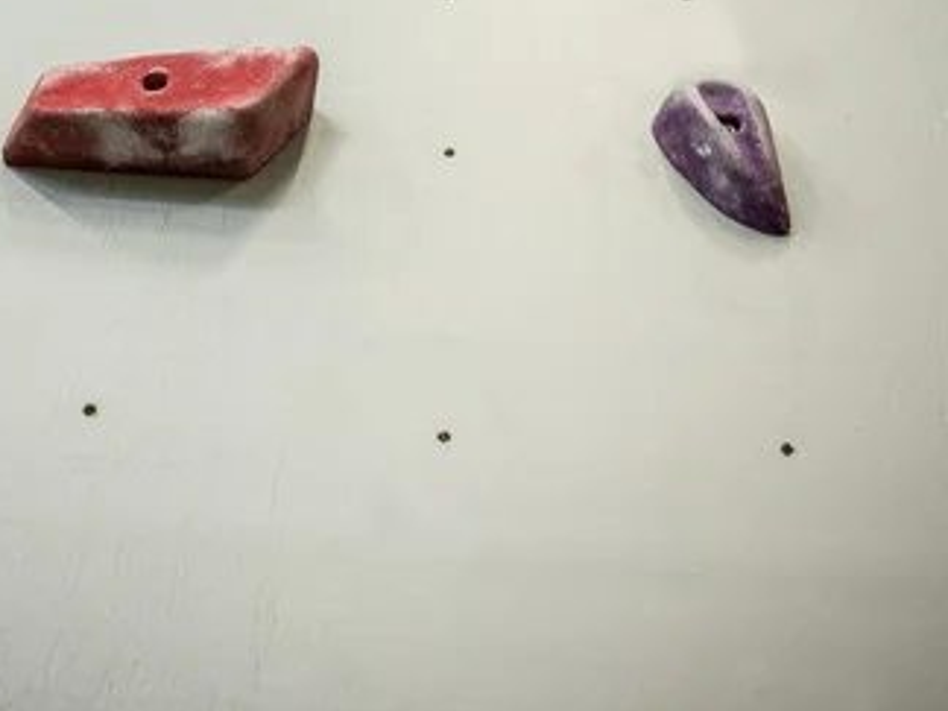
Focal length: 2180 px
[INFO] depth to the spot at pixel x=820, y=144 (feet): 5.7
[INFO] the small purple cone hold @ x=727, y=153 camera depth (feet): 5.5
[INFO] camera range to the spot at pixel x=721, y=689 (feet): 4.6
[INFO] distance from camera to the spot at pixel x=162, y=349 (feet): 5.2
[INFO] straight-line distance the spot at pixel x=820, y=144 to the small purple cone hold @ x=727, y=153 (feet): 0.3
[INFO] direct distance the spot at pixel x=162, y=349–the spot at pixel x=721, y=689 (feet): 1.5
